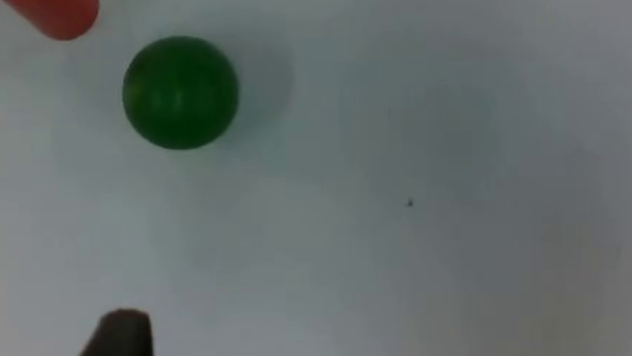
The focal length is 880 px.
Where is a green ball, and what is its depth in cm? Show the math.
Position in the image: (182, 82)
Edges: (122, 92), (237, 92)
Apparent span = 237 - 122 = 115 px
Actual span: about 4.3 cm
Depth = focal length * actual span / apparent span = 880 * 4.3 / 115 = 32.9 cm
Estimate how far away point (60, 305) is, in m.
0.348
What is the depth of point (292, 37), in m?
0.357
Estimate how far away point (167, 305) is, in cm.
34.2
